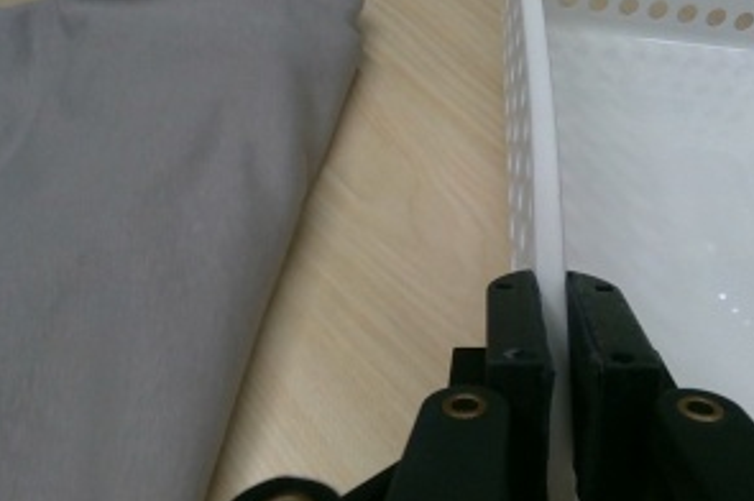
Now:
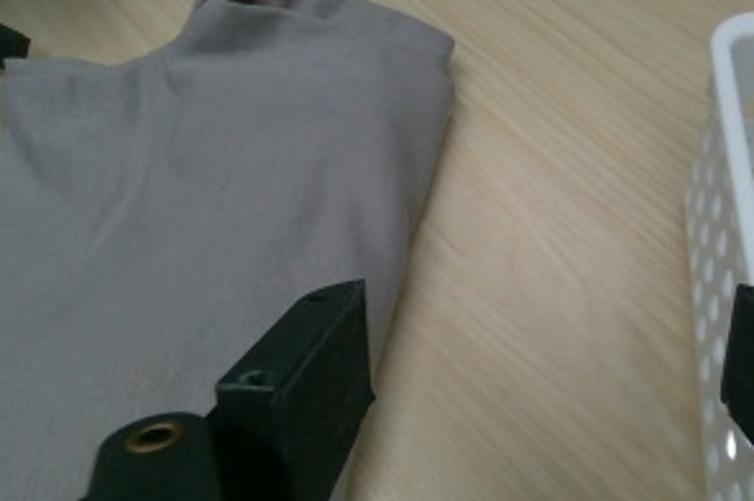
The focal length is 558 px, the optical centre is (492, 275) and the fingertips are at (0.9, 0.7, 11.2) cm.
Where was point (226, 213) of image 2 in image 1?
[115, 150]
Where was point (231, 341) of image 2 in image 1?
[112, 268]
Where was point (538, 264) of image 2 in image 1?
[437, 208]
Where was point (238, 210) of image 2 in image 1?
[128, 147]
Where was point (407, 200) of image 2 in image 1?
[305, 143]
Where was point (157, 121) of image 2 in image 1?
[49, 63]
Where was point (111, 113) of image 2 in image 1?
[0, 55]
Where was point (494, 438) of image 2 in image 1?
[382, 366]
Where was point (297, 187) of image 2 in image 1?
[190, 126]
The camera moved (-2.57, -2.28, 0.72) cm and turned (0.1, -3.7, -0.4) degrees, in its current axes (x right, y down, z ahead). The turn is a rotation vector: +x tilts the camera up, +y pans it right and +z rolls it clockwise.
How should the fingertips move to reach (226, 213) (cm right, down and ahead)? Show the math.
In image 1: (115, 150)
Lens distortion: small
Without the rotation = (115, 150) rotated by (-0.1, 3.7, 0.4) degrees = (166, 154)
Shift in x = 166 - 226 = -60 px
Pixels from centre = 166 - 492 = -326 px
Depth = (focal length * move right - pixels from centre * move ahead) / shift = (558 * (-2.57) - (-326) * 0.72) / (-60) = (-1434.06 - (-234.72)) / (-60) = -1199.34 / (-60) = 20.0 cm
Right of the camera = (x - centre x) * depth / focal length = (226 - 492) * 20.0 / 558 = -9.5 cm
Down from the camera = (y - centre y) * depth / focal length = (213 - 275) * 20.0 / 558 = -2.2 cm
From the fingertips = (right, down, depth) - fingertips = (-9.5, -2.2, 20.0) - (0.9, 0.7, 11.2) = (-10.4, -2.9, 8.8) cm
Would the fingertips close on that exact spot? no
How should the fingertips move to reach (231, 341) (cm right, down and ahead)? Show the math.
In image 1: (112, 268)
Lens distortion: small
Without the rotation = (112, 268) rotated by (-0.1, 3.7, 0.4) degrees = (163, 267)
Shift in y = 267 - 341 = -74 px
Pixels from centre = 267 - 275 = -8 px
Depth = (focal length * move down - pixels from centre * move ahead) / shift = (558 * (-2.28) - (-8) * 0.72) / (-74) = (-1272.24 - (-5.76)) / (-74) = -1266.48 / (-74) = 17.1 cm
Right of the camera = (x - centre x) * depth / focal length = (231 - 492) * 17.1 / 558 = -8.0 cm
Down from the camera = (y - centre y) * depth / focal length = (341 - 275) * 17.1 / 558 = 2.0 cm
From the fingertips = (right, down, depth) - fingertips = (-8.0, 2.0, 17.1) - (0.9, 0.7, 11.2) = (-8.9, 1.3, 5.9) cm
Would the fingertips close on that exact spot? no
